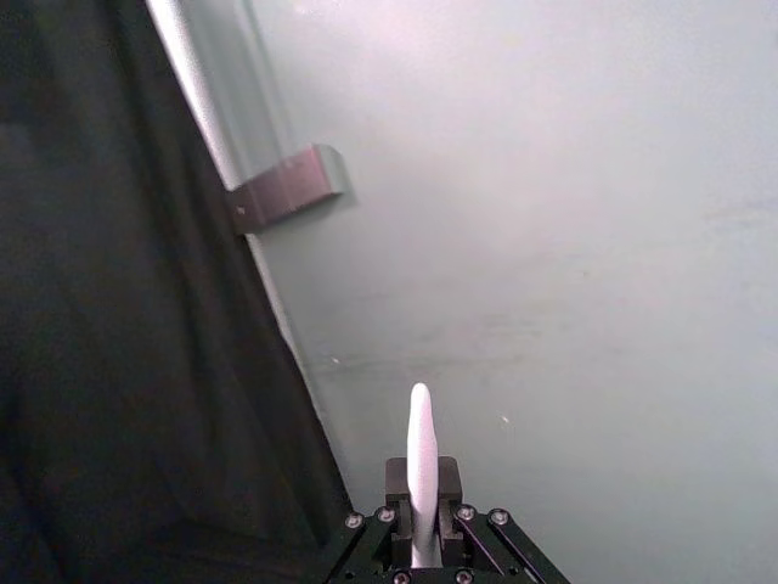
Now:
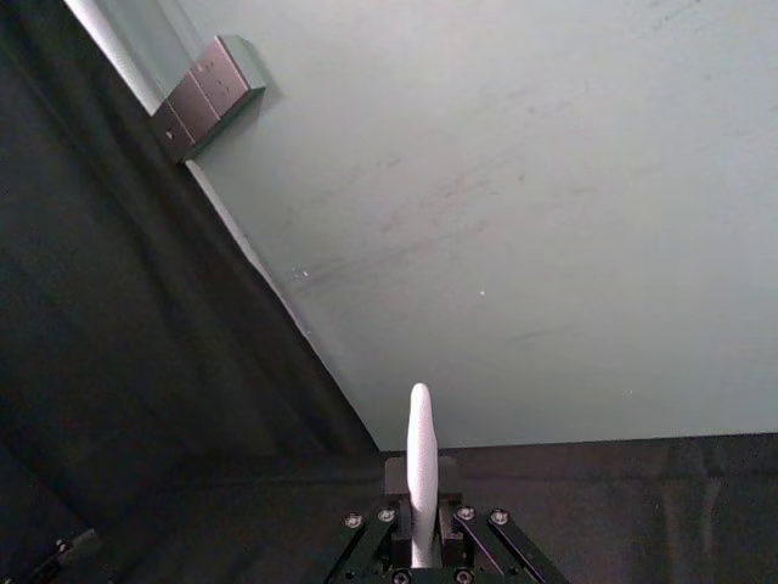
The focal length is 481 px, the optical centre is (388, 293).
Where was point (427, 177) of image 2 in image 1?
[476, 304]
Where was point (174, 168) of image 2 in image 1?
[236, 238]
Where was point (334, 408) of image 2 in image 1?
[332, 495]
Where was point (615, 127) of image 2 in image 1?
[659, 306]
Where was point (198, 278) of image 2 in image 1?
[233, 343]
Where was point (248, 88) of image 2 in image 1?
[329, 191]
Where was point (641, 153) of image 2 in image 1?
[678, 333]
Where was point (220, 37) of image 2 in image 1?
[314, 144]
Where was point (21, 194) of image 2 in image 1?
[96, 238]
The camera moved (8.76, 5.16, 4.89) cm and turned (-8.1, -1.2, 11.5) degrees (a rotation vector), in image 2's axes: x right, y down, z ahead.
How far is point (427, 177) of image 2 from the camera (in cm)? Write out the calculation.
In image 1: (476, 304)
Lens distortion: small
Without the rotation = (476, 304) rotated by (8.1, 1.2, -11.5) degrees = (481, 217)
Parallax in x = 481 - 427 = 54 px
Pixels from centre = 481 - 388 = 93 px
Depth = (focal length * move right - pixels from centre * move ahead) / parallax = (481 * 8.76 - 93 * 4.89) / 54 = (4213.56 - 454.77) / 54 = 3758.79 / 54 = 69.6 cm
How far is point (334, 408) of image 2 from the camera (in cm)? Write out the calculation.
In image 1: (332, 495)
Lens distortion: small
Without the rotation = (332, 495) rotated by (8.1, 1.2, -11.5) degrees = (377, 425)
Parallax in x = 377 - 334 = 43 px
Pixels from centre = 377 - 388 = -11 px
Depth = (focal length * move right - pixels from centre * move ahead) / parallax = (481 * 8.76 - (-11) * 4.89) / 43 = (4213.56 - (-53.79)) / 43 = 4267.35 / 43 = 99.2 cm
